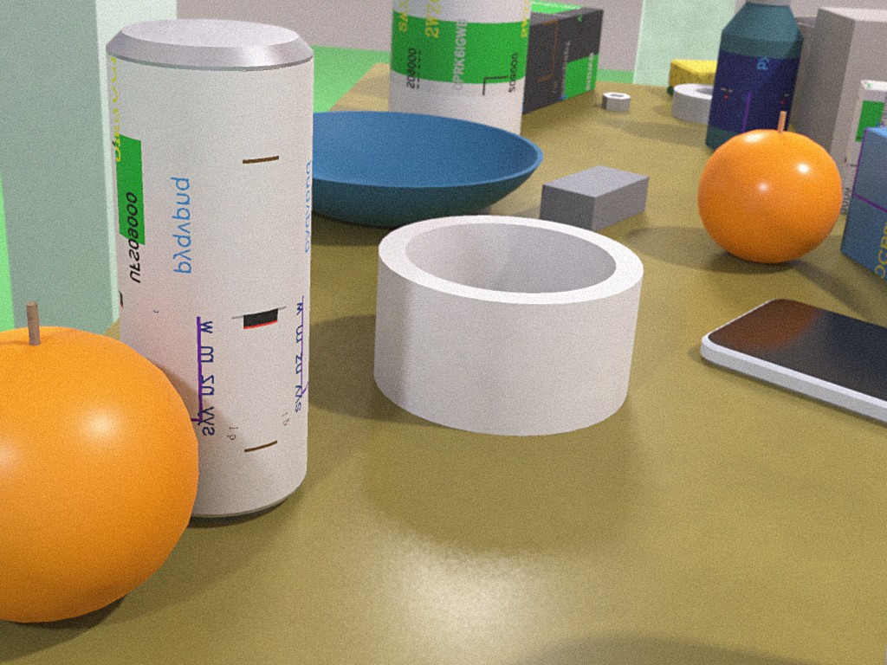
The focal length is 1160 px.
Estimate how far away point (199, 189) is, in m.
0.290
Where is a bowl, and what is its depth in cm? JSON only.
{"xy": [412, 162], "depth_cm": 67.8}
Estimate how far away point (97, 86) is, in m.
1.647
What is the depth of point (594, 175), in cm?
63.8
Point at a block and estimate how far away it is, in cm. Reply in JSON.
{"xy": [593, 198], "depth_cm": 59.8}
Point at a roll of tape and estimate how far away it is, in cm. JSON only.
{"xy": [505, 336], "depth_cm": 37.8}
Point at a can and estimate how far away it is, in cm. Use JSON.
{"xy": [218, 241], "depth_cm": 29.6}
